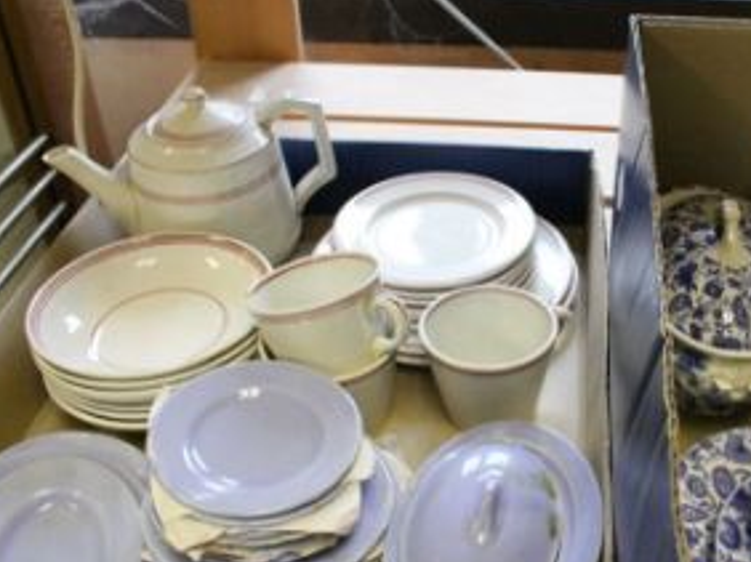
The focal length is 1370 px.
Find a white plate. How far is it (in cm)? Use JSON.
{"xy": [145, 307], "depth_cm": 100.7}
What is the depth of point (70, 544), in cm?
85.7
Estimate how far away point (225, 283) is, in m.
1.023
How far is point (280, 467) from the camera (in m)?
0.835
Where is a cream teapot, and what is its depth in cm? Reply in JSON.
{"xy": [209, 171], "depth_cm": 102.1}
